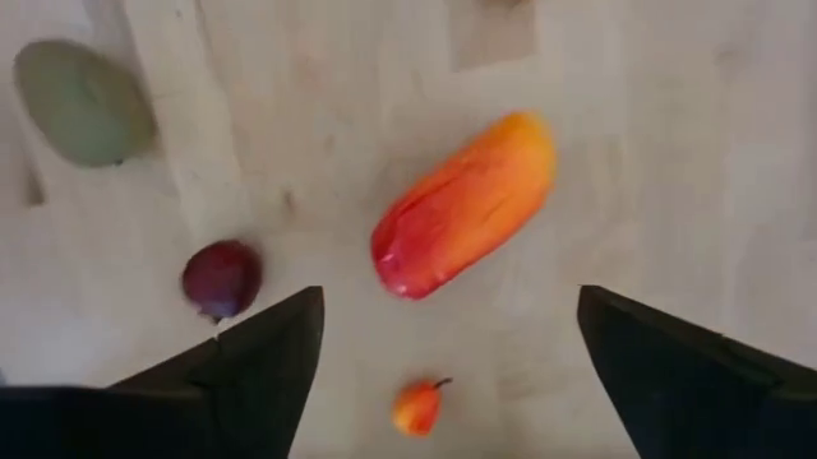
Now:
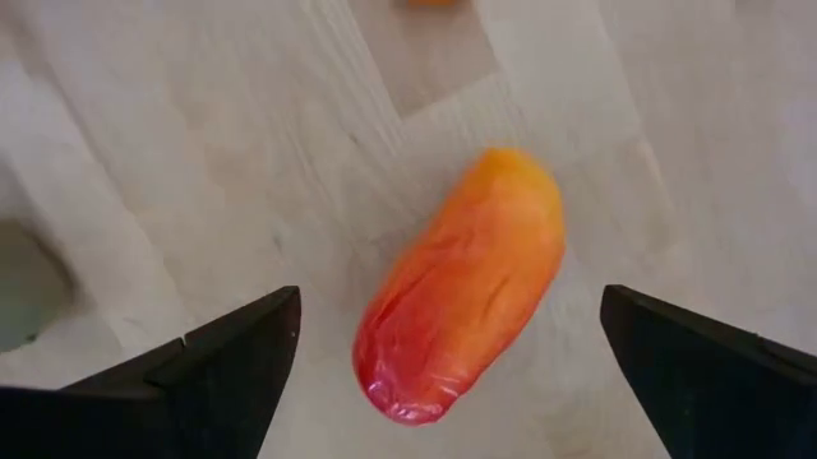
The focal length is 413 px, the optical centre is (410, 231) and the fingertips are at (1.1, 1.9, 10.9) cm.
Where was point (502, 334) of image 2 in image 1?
[489, 241]
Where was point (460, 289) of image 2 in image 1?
[467, 202]
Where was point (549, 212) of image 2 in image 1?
[544, 167]
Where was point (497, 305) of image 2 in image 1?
[490, 220]
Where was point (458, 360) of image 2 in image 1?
[454, 251]
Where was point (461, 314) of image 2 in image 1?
[465, 217]
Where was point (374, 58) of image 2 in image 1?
[449, 20]
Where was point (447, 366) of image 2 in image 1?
[444, 254]
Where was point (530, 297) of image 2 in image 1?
[513, 224]
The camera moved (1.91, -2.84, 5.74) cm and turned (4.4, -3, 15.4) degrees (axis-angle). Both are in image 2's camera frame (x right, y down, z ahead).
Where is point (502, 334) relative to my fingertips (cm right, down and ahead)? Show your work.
In image 1: (489, 241)
Lens distortion: small
Corrected for the turn = (489, 241) rotated by (-4.4, 3, -15.4) degrees = (516, 248)
Disparity in y = 248 − 334 = -86 px
Pixels from centre = 248 − 231 = 17 px
Depth = (focal length × move down − pixels from centre × move ahead) ÷ disparity = (413 × (-2.84) − 17 × 5.74) ÷ (-86) = (-1172.92 − 97.58) ÷ (-86) = -1270.5 ÷ (-86) = 14.8 cm
Right of the camera = (x − centre x) × depth ÷ focal length = (502 − 410) × 14.8 ÷ 413 = 3.3 cm
Down from the camera = (y − centre y) × depth ÷ focal length = (334 − 231) × 14.8 ÷ 413 = 3.7 cm
From the fingertips = (right, down, depth) − fingertips = (3.3, 3.7, 14.8) − (1.1, 1.9, 10.9) = (2.2, 1.8, 3.9) cm
Between the fingers? no
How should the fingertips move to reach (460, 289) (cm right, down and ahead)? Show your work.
In image 1: (467, 202)
Lens distortion: small
Corrected for the turn = (467, 202) rotated by (-4.4, 3, -15.4) degrees = (483, 216)
Disparity in y = 216 − 289 = -73 px
Pixels from centre = 216 − 231 = -15 px
Depth = (focal length × move down − pixels from centre × move ahead) ÷ disparity = (413 × (-2.84) − (-15) × 5.74) ÷ (-73) = (-1172.92 − (-86.1)) ÷ (-73) = -1086.82 ÷ (-73) = 14.9 cm
Right of the camera = (x − centre x) × depth ÷ focal length = (460 − 410) × 14.9 ÷ 413 = 1.8 cm
Down from the camera = (y − centre y) × depth ÷ focal length = (289 − 231) × 14.9 ÷ 413 = 2.1 cm
From the fingertips = (right, down, depth) − fingertips = (1.8, 2.1, 14.9) − (1.1, 1.9, 10.9) = (0.7, 0.2, 4.0) cm
Between the fingers? no
